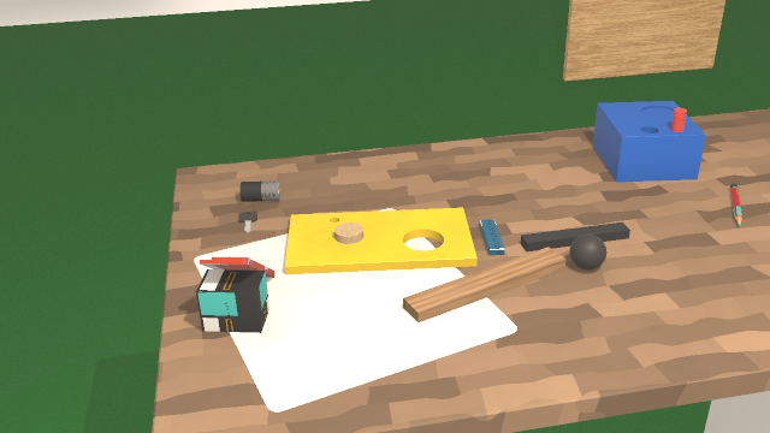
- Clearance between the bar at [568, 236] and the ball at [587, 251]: 2.7 centimetres
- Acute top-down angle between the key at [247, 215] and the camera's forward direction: 7°
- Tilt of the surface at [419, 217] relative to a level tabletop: 0°
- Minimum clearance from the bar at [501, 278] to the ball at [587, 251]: 0.5 centimetres
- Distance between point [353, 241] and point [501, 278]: 18.0 centimetres
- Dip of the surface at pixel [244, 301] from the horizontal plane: 90°
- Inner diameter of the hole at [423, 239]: 4.9 centimetres
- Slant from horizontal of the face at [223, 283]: 0°
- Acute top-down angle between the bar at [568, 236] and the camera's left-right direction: 12°
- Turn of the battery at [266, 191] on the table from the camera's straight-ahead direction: 90°
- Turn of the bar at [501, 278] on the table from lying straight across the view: 30°
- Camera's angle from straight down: 61°
